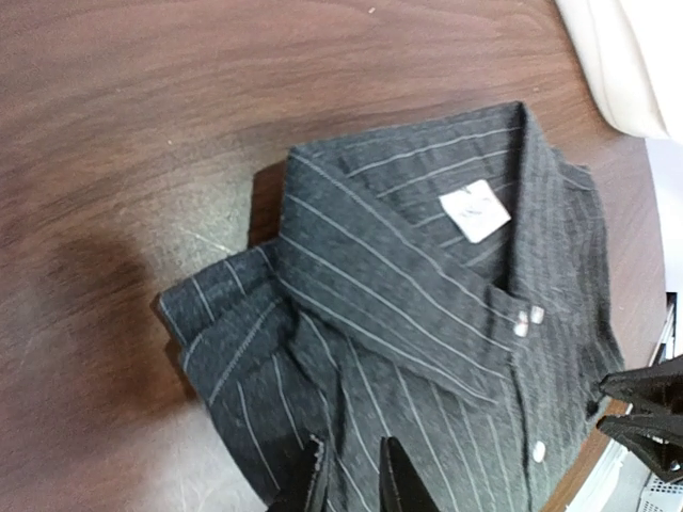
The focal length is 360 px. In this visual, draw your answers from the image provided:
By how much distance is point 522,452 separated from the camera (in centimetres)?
15.4

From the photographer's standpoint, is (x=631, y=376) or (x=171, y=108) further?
(x=631, y=376)

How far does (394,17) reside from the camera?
0.16 m

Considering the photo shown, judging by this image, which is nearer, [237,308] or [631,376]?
[237,308]

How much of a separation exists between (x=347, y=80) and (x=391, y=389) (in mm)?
129

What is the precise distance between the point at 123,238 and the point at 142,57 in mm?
68

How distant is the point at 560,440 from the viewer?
175 mm

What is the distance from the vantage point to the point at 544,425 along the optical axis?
0.538ft

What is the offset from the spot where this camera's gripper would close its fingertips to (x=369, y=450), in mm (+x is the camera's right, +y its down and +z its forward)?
(6, 10, 19)

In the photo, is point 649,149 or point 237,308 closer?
point 237,308

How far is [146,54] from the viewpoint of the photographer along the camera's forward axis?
103 mm

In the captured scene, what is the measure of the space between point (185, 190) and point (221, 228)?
0.062 ft

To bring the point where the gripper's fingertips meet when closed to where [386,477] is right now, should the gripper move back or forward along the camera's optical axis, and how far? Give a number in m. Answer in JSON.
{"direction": "back", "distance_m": 0.020}

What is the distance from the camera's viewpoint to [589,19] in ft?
0.78

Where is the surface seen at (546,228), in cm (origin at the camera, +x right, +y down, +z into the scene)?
(10.1, -2.0, 16.5)

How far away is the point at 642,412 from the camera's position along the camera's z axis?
17.2 cm

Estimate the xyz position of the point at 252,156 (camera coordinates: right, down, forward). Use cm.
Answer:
(-3.6, -4.1, 12.6)

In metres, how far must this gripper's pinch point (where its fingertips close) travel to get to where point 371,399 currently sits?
0.02

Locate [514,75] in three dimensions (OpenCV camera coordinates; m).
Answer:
(0.117, -0.136, 0.212)

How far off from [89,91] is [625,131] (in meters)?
0.45

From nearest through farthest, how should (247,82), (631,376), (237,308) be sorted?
1. (237,308)
2. (247,82)
3. (631,376)

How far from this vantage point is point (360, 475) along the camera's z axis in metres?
0.11

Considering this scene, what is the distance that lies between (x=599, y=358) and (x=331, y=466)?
216 millimetres

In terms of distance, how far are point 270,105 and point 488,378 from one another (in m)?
0.14

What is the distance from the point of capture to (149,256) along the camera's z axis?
0.11 metres

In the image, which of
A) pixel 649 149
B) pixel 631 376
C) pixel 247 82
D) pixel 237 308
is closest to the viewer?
pixel 237 308

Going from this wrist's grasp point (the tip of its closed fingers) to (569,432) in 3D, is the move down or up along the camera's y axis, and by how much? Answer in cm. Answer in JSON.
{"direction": "down", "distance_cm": 5.1}
